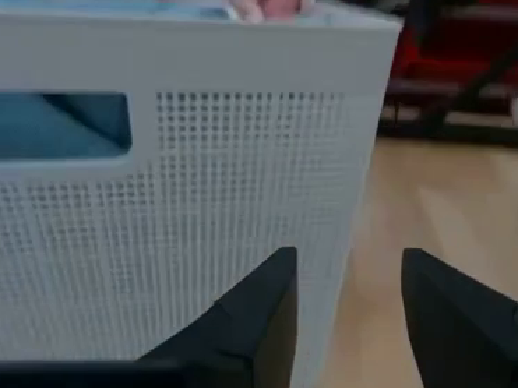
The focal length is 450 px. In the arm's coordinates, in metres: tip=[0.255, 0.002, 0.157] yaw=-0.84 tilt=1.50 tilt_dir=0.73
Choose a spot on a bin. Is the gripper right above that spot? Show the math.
Bin: pixel (116, 187)
Going straight down, the gripper lands: below the picture
Error right in the picture ≈ -0.087 m
Error up in the picture ≈ 0.068 m
Picture right, in the arm's axes = (cos(yaw), sin(yaw)) = (cos(-0.84), sin(-0.84)) = (0.667, -0.745)
Picture up, in the arm's axes = (-sin(yaw), cos(yaw)) = (0.745, 0.667)
Move = error right × picture right + error up × picture up = -0.087 × (0.667, -0.745) + 0.068 × (0.745, 0.667) = (-0.007, 0.110) m
Target = tip + move = (0.255, 0.002) + (-0.007, 0.110) = (0.248, 0.112) m
Length of the move = √((-0.007)² + 0.110²) = 0.110 m
Lined up (within 0.02 m)? 0.110 ≥ 0.02, so no
